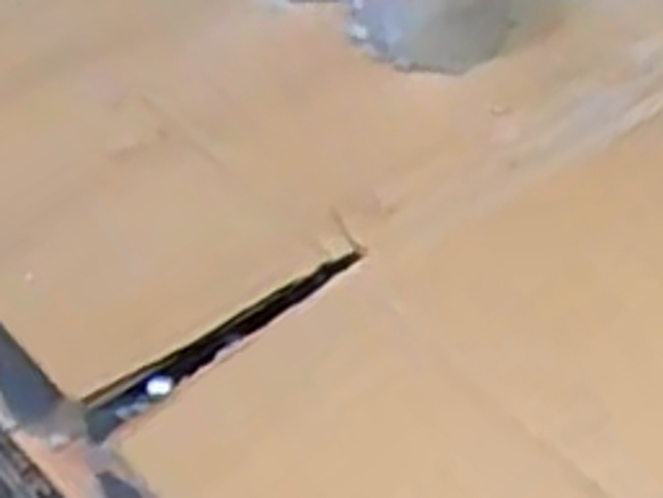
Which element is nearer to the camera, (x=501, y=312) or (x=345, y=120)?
(x=501, y=312)

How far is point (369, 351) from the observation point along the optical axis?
73.0 centimetres

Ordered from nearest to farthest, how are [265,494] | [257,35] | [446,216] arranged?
[265,494] → [446,216] → [257,35]

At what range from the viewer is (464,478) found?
68.5cm

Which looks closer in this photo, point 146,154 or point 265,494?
point 265,494

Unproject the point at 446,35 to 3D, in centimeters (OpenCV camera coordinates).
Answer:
(6.9, -12.9, 90.3)

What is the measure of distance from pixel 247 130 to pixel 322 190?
6.9 centimetres

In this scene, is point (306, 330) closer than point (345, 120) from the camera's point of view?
Yes

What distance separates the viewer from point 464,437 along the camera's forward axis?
0.697 m

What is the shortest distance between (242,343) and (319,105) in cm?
16.5

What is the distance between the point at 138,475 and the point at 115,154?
204mm

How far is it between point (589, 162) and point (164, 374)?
0.249 m

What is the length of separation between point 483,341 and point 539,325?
0.029 metres

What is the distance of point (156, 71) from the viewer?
0.871 meters

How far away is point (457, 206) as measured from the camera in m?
0.780

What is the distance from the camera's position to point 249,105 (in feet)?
2.769

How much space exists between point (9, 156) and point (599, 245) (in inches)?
12.71

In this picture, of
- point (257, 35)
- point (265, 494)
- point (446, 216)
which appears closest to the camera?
point (265, 494)

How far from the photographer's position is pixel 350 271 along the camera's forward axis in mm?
761

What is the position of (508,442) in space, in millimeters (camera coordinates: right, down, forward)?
(82, 88, 694)

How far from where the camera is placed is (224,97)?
85.3 cm

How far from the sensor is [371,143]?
81.3 centimetres

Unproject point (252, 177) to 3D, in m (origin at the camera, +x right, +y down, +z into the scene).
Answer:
(-0.042, -0.038, 0.808)
